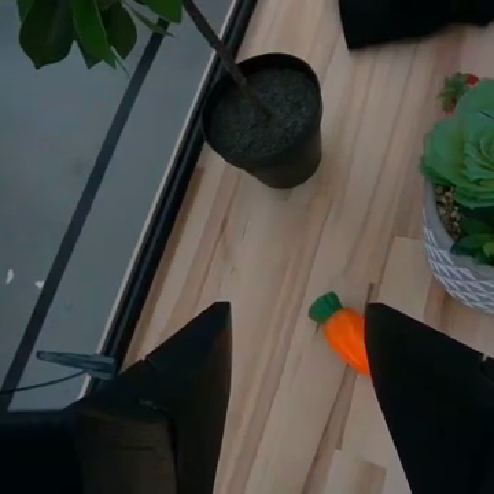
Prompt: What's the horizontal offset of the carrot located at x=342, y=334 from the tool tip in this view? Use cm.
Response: right 6

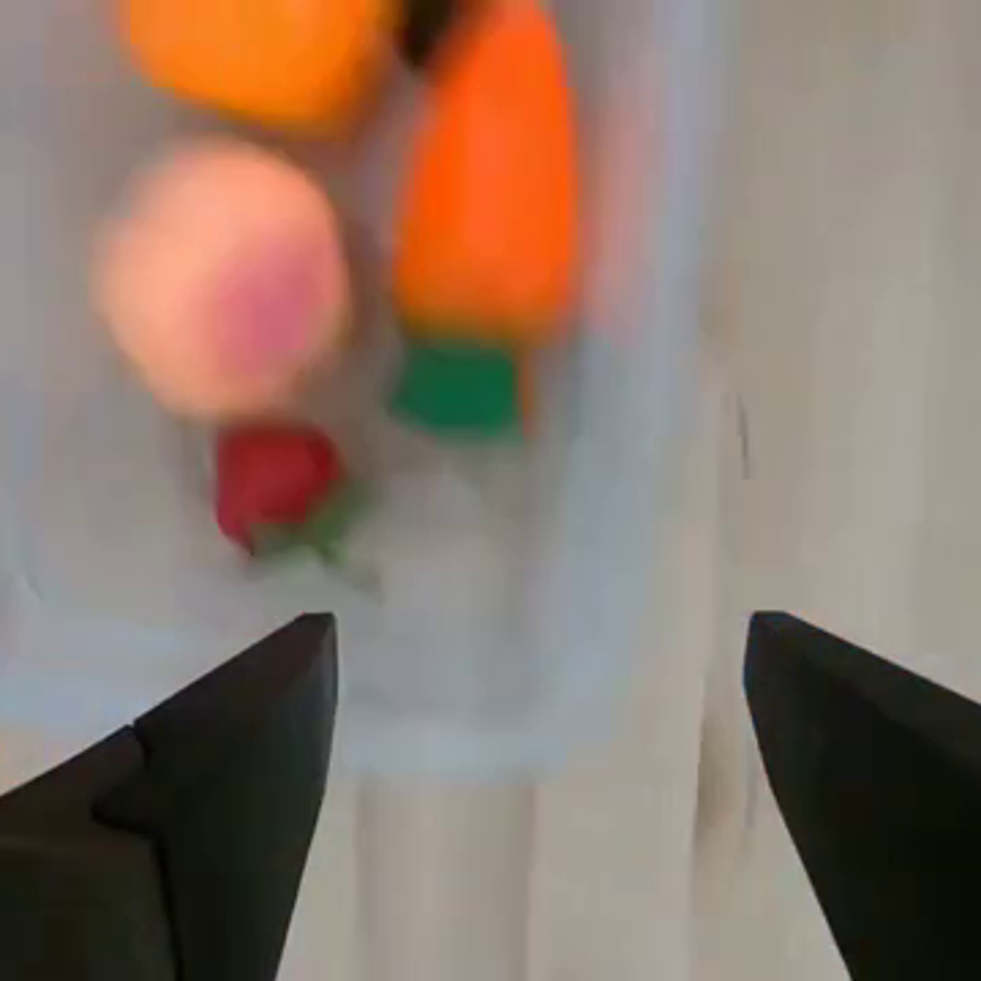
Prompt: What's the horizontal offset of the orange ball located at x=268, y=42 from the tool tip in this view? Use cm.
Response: left 5

